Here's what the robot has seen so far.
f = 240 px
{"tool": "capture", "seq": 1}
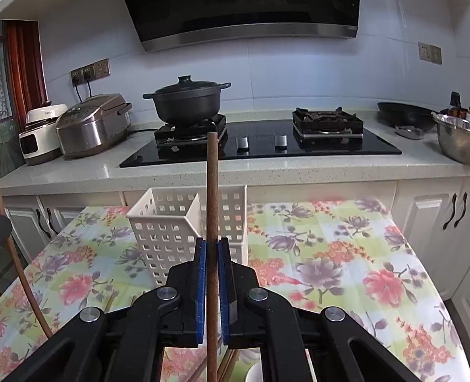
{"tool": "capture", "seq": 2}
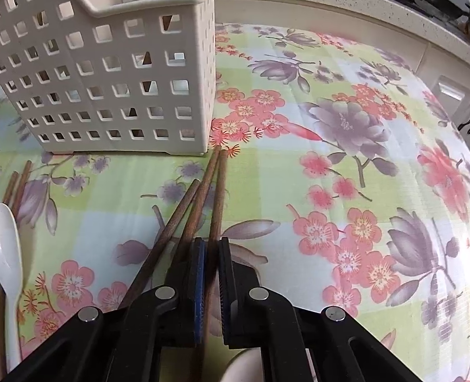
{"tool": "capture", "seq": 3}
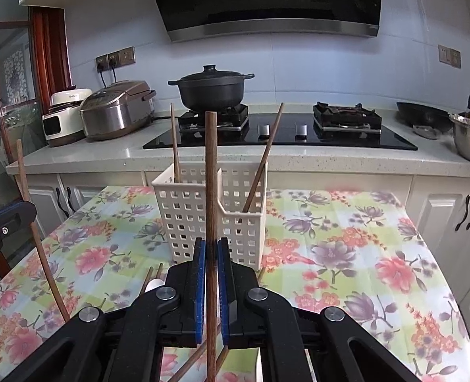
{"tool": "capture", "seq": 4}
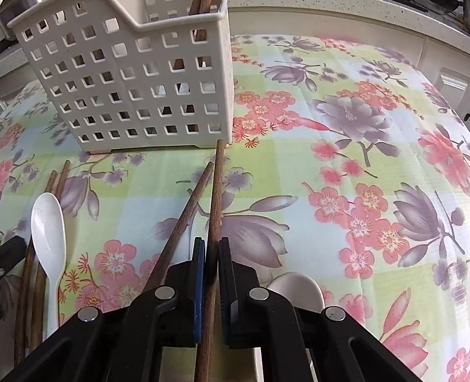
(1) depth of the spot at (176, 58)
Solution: 128 millimetres
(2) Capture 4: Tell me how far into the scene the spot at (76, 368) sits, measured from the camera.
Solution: 41 millimetres
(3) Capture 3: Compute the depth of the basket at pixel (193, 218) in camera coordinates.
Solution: 331 millimetres
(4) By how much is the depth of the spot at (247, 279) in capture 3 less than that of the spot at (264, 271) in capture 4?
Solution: 46 millimetres
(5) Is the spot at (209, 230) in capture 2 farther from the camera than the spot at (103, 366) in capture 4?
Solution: Yep
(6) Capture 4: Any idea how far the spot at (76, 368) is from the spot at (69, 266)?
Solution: 127 millimetres
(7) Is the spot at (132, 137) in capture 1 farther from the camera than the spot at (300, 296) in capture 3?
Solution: Yep
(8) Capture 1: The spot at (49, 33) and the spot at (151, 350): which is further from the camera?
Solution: The spot at (49, 33)
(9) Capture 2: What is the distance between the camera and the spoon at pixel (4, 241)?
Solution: 105 millimetres
